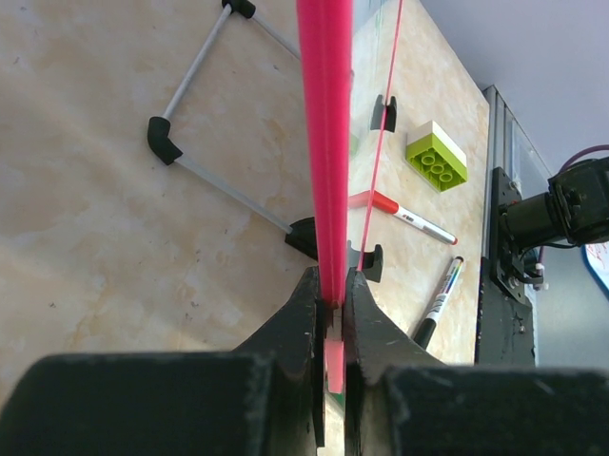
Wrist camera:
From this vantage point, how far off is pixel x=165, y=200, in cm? About 22.3 cm
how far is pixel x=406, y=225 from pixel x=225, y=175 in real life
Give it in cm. About 18.7 cm
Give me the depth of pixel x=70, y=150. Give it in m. About 0.199 m
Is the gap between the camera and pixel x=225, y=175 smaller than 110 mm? Nope
